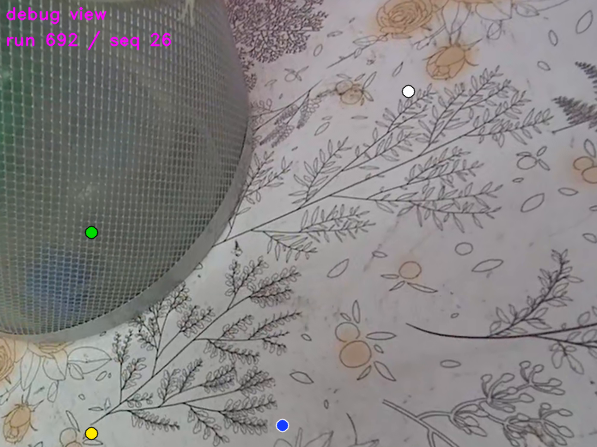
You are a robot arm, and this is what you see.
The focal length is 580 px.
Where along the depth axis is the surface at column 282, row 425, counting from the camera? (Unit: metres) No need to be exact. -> 0.25
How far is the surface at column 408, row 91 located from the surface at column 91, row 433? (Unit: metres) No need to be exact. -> 0.22
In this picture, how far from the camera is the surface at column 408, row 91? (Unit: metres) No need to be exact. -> 0.32
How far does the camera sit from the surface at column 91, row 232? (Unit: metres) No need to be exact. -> 0.22
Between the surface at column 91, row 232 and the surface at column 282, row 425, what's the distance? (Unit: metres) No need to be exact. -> 0.11
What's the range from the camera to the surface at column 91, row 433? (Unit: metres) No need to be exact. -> 0.26
